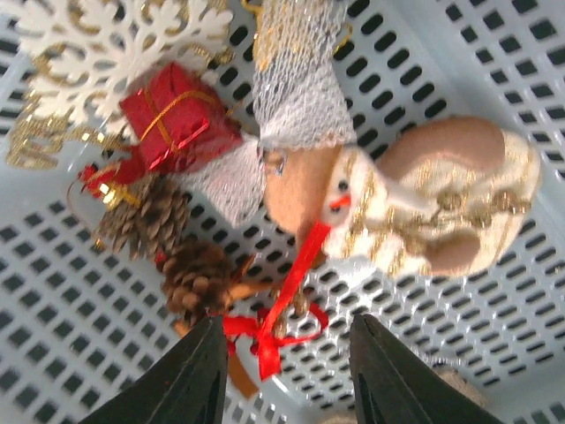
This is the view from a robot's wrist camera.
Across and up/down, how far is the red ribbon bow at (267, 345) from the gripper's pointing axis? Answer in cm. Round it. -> 1 to the left, then 7 down
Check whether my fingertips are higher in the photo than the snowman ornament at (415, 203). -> no
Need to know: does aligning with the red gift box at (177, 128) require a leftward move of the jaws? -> yes
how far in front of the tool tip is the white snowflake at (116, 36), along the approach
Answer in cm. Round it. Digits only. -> 7
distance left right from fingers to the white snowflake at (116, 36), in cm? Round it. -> 6 to the left
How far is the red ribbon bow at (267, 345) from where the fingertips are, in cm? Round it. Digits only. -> 9
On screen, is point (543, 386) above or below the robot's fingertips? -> below
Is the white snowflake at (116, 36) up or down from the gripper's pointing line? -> up
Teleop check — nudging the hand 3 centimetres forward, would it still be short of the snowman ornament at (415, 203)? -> yes
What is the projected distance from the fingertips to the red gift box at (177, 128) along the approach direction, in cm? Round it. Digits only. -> 6
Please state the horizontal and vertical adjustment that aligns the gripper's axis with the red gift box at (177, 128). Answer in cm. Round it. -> 4 to the left, then 4 up
